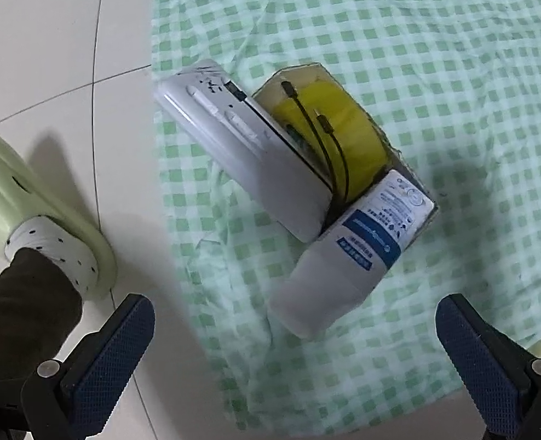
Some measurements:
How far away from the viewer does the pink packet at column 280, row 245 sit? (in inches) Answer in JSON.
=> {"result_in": null}
Locate the blue label and estimate the distance from the camera (inches). Answer in JSON.
=> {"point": [351, 261], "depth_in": 7.3}
Now find how far point column 481, row 178 is from point column 52, row 162. (in inches) Answer in JSON.
=> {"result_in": 19.5}
How far does the camera sit from point column 450, row 268? (in inches) Answer in JSON.
=> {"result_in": 12.3}
